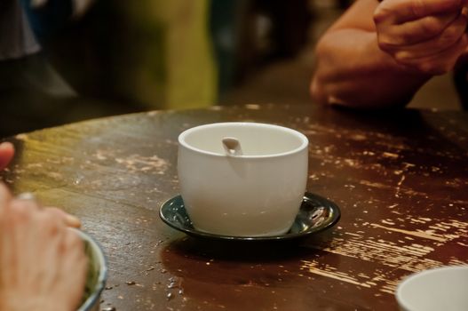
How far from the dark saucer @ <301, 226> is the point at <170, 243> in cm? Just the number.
11.1
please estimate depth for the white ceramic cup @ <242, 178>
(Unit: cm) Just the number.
91.4
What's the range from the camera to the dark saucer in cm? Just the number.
95.9
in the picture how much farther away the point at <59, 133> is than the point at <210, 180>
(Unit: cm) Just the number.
26.9
